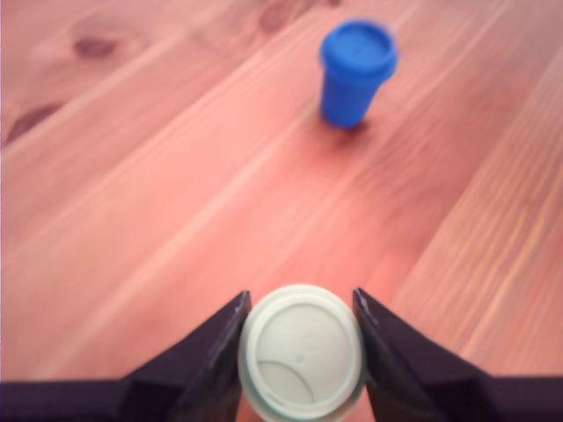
wondering how long the cup at (358, 52) is
Give it in mm.
Around 49 mm long.
Grasp planning: width of the cup at (358, 52) (mm)?
It's about 31 mm across.
Compute the depth of the cup at (358, 52) in camera coordinates. Give it in mm.
Close to 180 mm.
